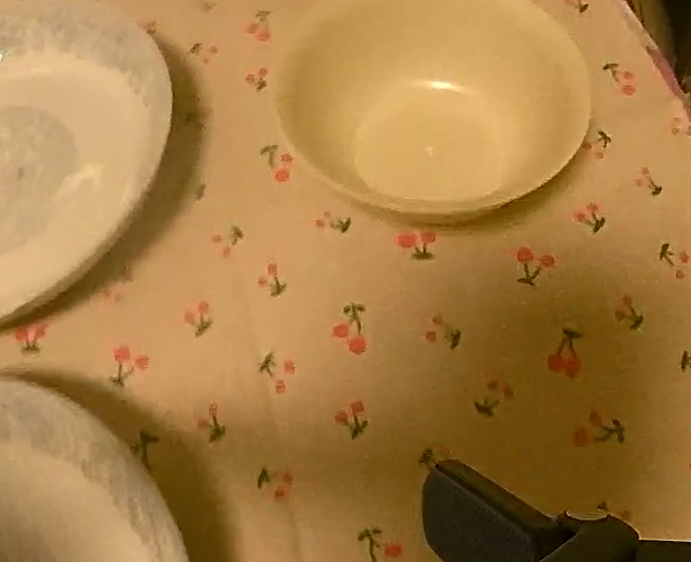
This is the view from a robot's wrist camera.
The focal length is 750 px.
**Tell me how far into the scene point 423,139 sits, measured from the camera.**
29.8 cm

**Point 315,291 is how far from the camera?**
27.3 cm

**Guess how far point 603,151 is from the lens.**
29.0 cm

